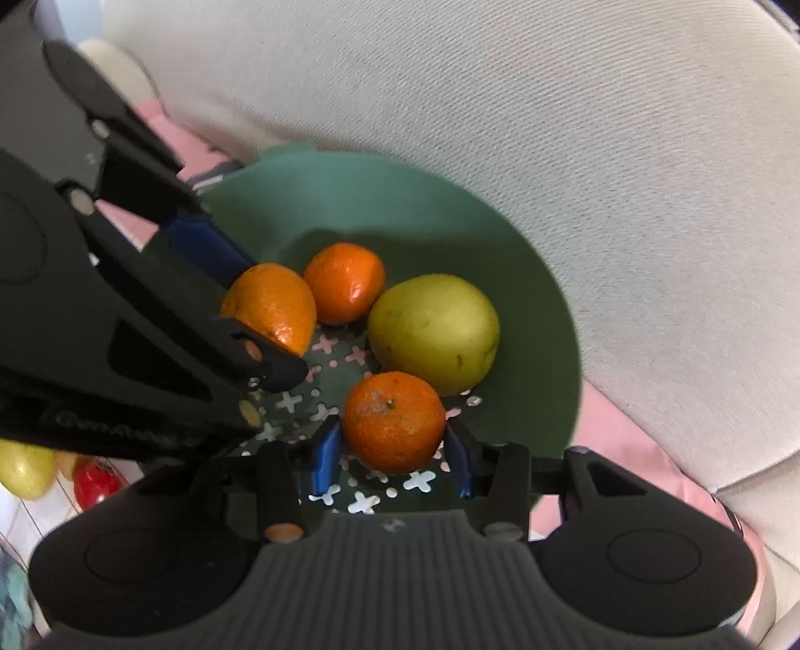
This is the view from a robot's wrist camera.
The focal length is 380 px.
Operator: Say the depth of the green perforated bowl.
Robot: about 186 millimeters
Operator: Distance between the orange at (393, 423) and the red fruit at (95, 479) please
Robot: about 171 millimeters
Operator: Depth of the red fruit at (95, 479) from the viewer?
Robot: about 142 millimeters
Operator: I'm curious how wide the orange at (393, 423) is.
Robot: about 36 millimeters
